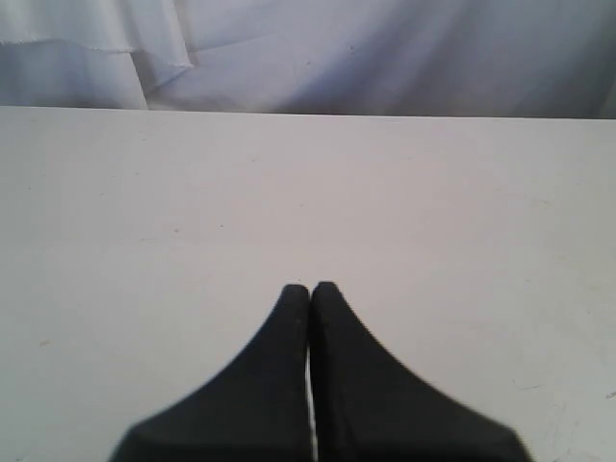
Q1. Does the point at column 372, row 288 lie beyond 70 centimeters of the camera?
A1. No

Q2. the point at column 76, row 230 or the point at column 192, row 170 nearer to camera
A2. The closer one is the point at column 76, row 230.

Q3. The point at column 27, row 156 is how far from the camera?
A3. It's about 58.5 centimeters away.

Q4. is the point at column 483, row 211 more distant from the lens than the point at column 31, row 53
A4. No

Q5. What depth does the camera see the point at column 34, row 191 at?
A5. I'd estimate 51.6 centimeters.

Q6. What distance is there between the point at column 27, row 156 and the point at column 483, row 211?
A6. It comes to 53.4 centimeters.

